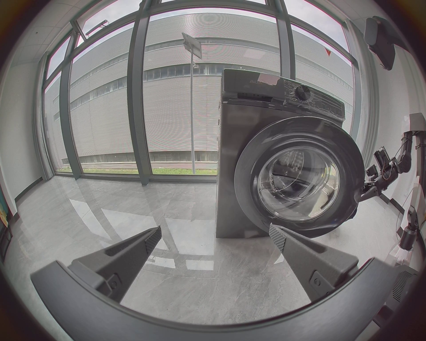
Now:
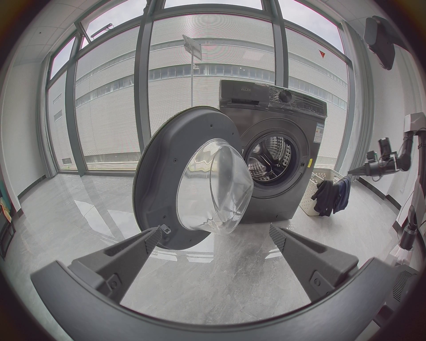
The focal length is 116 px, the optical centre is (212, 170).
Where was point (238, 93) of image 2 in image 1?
[246, 87]
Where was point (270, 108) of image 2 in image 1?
[285, 106]
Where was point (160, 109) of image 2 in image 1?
[158, 109]
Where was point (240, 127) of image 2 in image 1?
[248, 129]
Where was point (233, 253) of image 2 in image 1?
[236, 273]
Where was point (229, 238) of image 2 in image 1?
[231, 255]
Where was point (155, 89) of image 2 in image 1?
[153, 89]
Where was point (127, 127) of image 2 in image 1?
[122, 129]
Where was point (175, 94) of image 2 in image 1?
[172, 92]
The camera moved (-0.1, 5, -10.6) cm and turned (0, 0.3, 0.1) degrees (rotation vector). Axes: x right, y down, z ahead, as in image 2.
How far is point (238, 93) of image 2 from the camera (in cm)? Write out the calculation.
Match in image 1: (246, 87)
Lens distortion: too large to triangulate
Depth ≈ 42.2 cm
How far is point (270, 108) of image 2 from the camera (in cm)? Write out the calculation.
Match in image 1: (285, 106)
Lens distortion: too large to triangulate
Depth ≈ 44.1 cm
